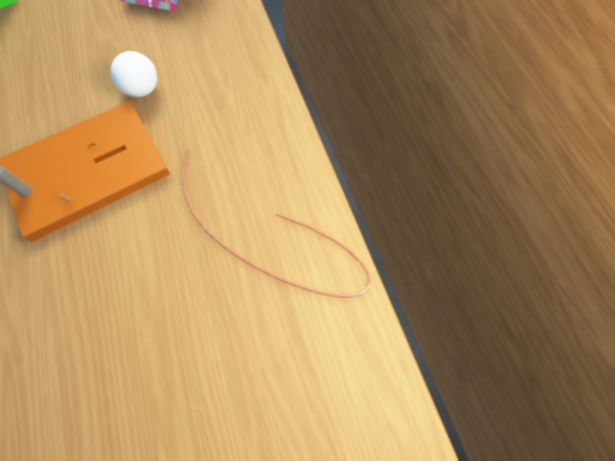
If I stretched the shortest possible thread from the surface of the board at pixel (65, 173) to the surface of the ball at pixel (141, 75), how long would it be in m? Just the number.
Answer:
0.006
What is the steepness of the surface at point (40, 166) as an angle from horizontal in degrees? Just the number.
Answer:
0
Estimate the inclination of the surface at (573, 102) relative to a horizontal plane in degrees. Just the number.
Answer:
90
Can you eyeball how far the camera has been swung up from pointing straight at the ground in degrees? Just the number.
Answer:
22
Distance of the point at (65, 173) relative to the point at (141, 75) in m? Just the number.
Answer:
0.149
